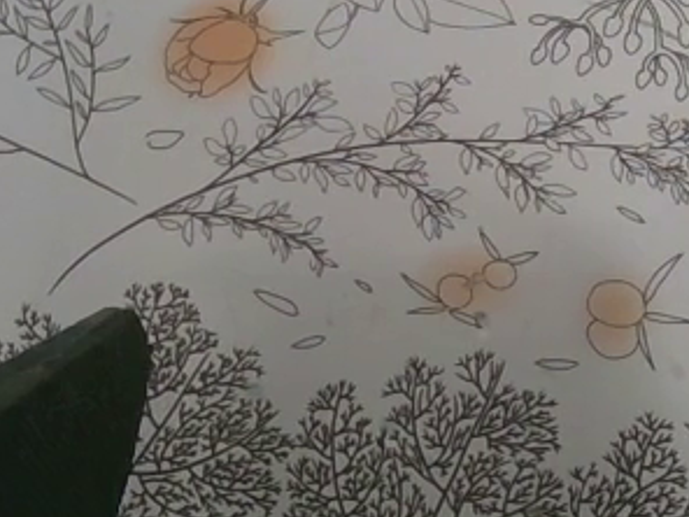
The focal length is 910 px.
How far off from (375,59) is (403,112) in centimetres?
1.3

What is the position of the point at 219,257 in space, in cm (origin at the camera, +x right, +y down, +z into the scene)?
(-2.3, 0.0, 17.4)

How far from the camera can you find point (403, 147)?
0.581ft

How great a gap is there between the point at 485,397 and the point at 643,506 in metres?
0.034

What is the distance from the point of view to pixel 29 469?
11.2 centimetres

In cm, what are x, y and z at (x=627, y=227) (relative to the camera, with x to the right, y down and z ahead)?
(5.5, -0.6, 17.2)

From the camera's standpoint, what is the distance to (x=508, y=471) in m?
0.164

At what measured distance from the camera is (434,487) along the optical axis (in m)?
0.164

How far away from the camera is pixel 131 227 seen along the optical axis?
0.577 feet

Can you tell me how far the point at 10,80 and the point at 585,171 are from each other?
11.4 centimetres

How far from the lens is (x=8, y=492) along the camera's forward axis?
107 millimetres

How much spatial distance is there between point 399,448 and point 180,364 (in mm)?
43

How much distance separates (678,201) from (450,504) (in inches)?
2.84

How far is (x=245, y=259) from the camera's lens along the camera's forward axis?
0.570 ft

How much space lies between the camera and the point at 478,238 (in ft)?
0.567

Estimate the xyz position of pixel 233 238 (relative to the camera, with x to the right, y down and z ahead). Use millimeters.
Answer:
(-21, -4, 175)

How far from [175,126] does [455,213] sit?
0.186ft

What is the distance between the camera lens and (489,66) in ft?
0.589
